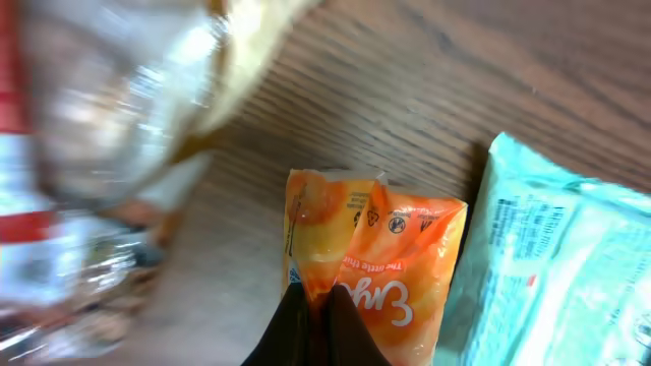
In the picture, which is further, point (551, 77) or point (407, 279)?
point (551, 77)

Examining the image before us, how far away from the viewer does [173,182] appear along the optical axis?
12.4 cm

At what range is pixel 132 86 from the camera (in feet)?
0.36

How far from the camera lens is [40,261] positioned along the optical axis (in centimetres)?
11.1

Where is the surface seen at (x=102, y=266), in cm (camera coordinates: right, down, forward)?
(-8.0, 3.1, 11.8)

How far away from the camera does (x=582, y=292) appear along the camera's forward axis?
120 mm

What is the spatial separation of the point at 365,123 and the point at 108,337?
5.24 inches

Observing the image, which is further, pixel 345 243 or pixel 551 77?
pixel 551 77

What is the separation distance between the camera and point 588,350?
121 millimetres

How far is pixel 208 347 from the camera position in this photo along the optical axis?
145 millimetres

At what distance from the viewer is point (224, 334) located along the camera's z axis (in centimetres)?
14.4

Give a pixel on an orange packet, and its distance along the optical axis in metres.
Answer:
[376,253], 0.092 metres

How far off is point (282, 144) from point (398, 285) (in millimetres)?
71

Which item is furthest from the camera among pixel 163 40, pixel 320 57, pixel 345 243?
pixel 320 57

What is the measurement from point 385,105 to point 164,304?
0.415ft

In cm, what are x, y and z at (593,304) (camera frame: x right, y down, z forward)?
(9.9, 4.5, 12.0)

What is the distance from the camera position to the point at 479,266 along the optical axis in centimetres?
12.2

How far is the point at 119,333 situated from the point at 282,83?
4.71 inches
